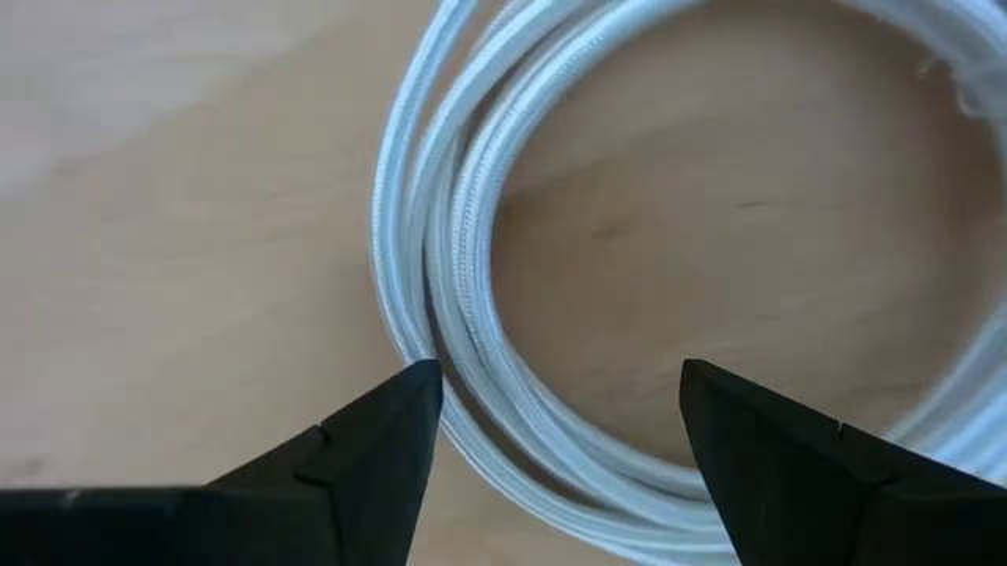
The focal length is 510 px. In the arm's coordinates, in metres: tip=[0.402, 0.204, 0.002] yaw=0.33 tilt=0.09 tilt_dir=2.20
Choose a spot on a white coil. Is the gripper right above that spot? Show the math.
White coil: pixel (652, 521)
Where the gripper would land: (554, 376)
Gap right in the image ~ 0.022 m
Gap up in the image ~ -0.032 m
Image right, in the arm's axes = (cos(yaw), sin(yaw)) = (cos(0.33), sin(0.33)) = (0.946, 0.324)
Image up, in the arm's axes = (-sin(yaw), cos(yaw)) = (-0.324, 0.946)
Move = gap right * image right + gap up * image up = 0.022 * (0.946, 0.324) + (-0.032) * (-0.324, 0.946) = (0.031, -0.023) m
Target = tip + move = (0.402, 0.204) + (0.031, -0.023) = (0.433, 0.181) m
Length of the move = sqrt(0.031**2 + (-0.023)**2) = 0.039 m
Lined up (within 0.02 m)? 0.039 >= 0.02, so no
